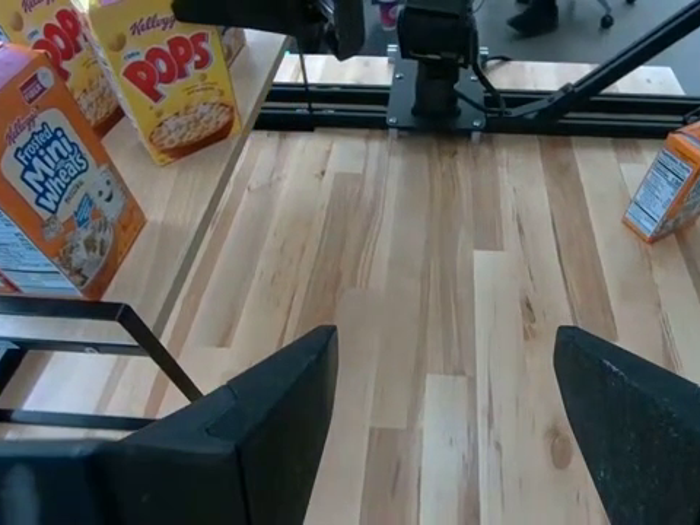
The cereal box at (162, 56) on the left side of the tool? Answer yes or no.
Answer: Yes
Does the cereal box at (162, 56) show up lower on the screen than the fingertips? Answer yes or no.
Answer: No.
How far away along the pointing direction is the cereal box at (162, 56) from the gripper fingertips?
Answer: 0.245 meters.
